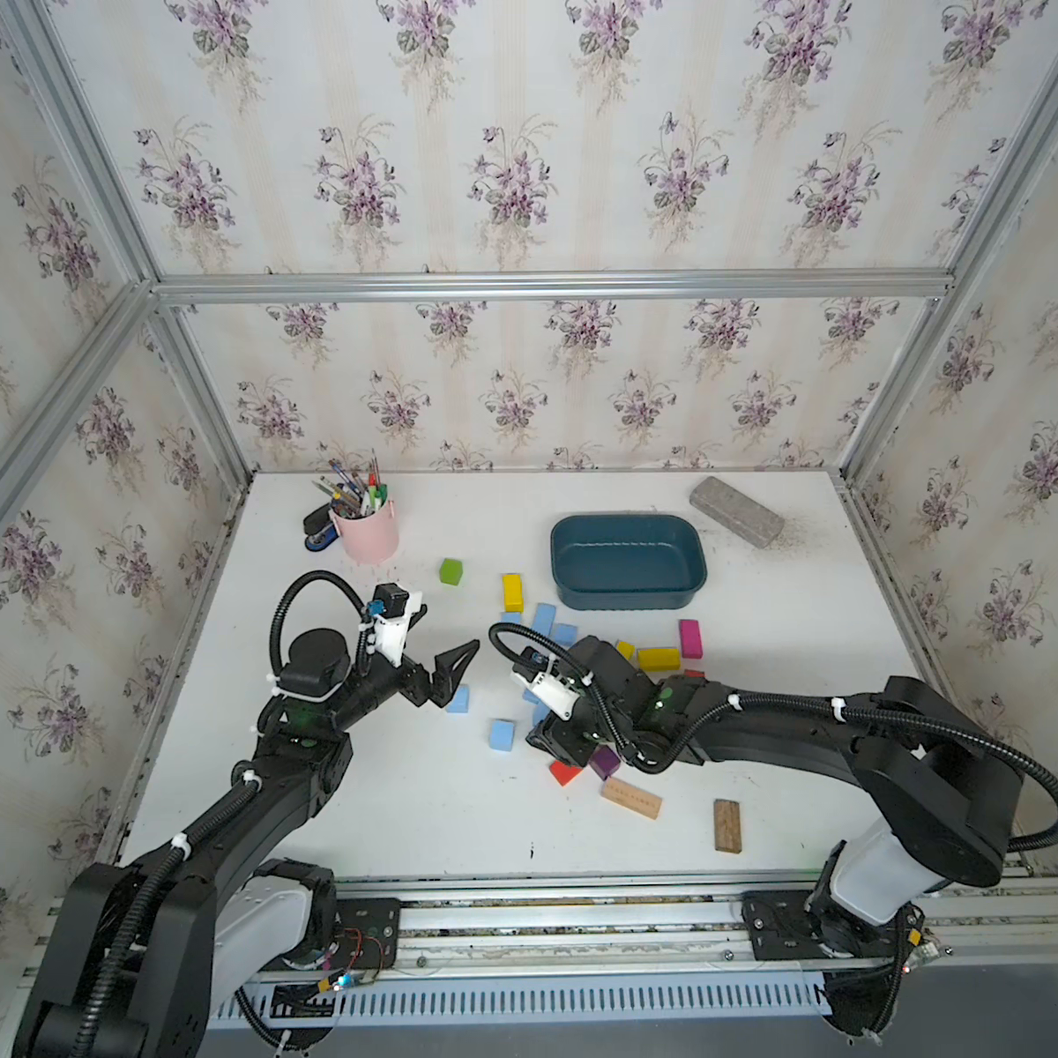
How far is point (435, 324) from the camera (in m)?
1.044
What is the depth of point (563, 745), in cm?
76.4
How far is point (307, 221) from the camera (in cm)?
91.1
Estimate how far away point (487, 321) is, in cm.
103.8
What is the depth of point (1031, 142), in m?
0.813
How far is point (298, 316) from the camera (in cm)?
102.0
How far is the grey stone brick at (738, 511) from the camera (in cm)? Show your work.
Real size ≈ 16.5 cm
Endpoints: (697, 487), (779, 535)
Apparent size = √((779 − 697)² + (535 − 487)²) = 95 px
Focal length ≈ 640 px
Depth = focal length × real size / apparent size = 640 × 16.5 / 95 = 111.2 cm
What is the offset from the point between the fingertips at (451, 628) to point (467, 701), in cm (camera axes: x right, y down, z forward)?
1.0, 12.1, 10.6
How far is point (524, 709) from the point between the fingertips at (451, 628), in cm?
19.0
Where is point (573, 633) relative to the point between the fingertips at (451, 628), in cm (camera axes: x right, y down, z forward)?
16.7, 3.6, 18.9
